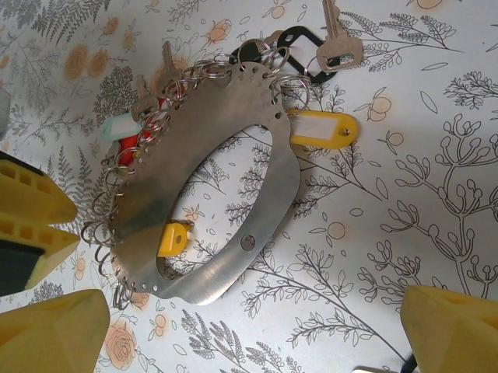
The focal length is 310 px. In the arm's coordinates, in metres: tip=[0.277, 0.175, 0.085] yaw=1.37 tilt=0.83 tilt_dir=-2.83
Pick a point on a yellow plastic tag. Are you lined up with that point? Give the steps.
Yellow plastic tag: pixel (323, 128)
Spot straight below the gripper: (321, 286)
Gap right in the image ≈ 0.010 m
Gap up in the image ≈ 0.083 m
Image right, in the arm's axes = (cos(yaw), sin(yaw)) = (cos(1.37), sin(1.37)) = (0.199, 0.980)
Image up, in the arm's axes = (-sin(yaw), cos(yaw)) = (-0.980, 0.199)
Move = gap right · image right + gap up · image up = 0.010 · (0.199, 0.980) + 0.083 · (-0.980, 0.199) = (-0.079, 0.026) m
Target = tip + move = (0.277, 0.175) + (-0.079, 0.026) = (0.198, 0.201) m
Length of the move = √((-0.079)² + 0.026²) = 0.083 m
Lined up (within 0.02 m)? 0.083 ≥ 0.02, so no
